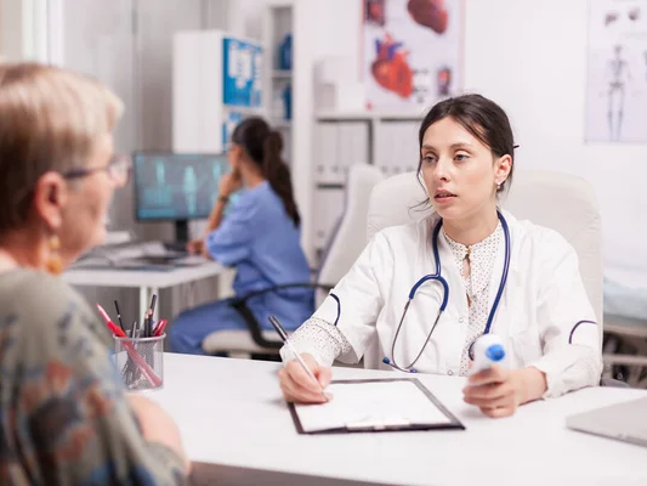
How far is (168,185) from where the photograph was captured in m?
3.93

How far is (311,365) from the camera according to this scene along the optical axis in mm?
1388

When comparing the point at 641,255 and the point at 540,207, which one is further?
the point at 641,255

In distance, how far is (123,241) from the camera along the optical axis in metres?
3.94

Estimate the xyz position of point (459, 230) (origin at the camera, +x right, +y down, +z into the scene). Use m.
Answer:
(0.29, -0.03, 1.72)

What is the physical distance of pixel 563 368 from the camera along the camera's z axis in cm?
138

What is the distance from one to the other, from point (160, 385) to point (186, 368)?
13 centimetres

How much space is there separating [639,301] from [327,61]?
2.42m

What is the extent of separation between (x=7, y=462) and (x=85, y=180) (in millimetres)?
261

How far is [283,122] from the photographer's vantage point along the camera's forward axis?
528cm

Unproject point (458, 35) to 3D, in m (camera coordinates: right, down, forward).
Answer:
(0.83, -1.28, 5.08)

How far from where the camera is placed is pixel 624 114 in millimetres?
4776

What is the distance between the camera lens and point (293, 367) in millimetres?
1295

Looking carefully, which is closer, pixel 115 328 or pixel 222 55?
pixel 115 328

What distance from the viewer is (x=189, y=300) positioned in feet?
13.0

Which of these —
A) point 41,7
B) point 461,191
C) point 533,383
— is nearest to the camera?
point 533,383

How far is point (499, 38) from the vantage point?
4.96m

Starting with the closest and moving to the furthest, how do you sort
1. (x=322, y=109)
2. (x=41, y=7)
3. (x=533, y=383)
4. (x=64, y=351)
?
(x=64, y=351) < (x=533, y=383) < (x=41, y=7) < (x=322, y=109)

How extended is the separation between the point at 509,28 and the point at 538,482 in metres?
4.34

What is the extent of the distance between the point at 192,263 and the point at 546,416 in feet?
7.91

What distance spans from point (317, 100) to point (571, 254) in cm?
321

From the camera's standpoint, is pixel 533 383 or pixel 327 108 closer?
pixel 533 383

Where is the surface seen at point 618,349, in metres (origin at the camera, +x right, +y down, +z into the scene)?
(1.19, 0.43, 3.31)
